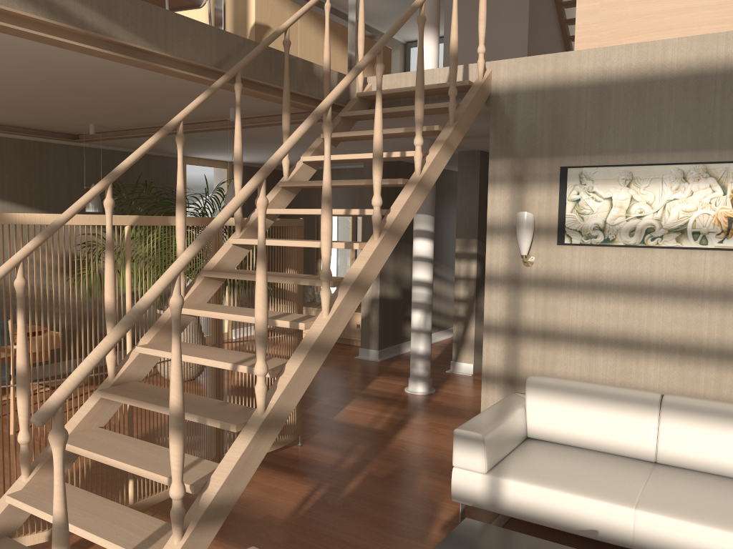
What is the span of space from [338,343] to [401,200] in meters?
5.36

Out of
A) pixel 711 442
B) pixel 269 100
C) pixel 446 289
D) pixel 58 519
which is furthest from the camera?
pixel 446 289

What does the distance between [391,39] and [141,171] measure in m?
6.32

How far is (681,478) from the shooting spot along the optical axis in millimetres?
3109

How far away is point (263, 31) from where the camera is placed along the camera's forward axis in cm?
534

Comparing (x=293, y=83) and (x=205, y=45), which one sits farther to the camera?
(x=293, y=83)

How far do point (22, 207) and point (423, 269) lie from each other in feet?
12.9

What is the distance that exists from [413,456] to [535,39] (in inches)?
227

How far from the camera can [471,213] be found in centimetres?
674

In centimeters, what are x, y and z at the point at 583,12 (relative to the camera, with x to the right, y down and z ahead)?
(138, -167, 404)

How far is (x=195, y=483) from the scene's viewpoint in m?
2.29

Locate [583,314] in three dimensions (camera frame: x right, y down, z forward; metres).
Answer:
(1.36, 0.25, 3.97)

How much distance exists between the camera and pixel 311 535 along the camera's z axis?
330cm

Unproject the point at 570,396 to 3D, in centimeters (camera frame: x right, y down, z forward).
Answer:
(115, 69, 358)

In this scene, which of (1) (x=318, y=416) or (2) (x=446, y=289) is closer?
(1) (x=318, y=416)

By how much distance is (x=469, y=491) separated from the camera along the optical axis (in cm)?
323

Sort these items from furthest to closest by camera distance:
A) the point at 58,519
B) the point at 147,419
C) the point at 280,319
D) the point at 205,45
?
the point at 147,419
the point at 205,45
the point at 280,319
the point at 58,519

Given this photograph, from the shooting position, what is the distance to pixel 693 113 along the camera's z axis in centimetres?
357

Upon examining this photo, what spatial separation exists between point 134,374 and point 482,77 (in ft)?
9.10

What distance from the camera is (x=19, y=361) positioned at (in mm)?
2596

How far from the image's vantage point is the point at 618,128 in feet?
12.4

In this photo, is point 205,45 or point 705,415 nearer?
point 705,415

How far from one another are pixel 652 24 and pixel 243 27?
3178mm
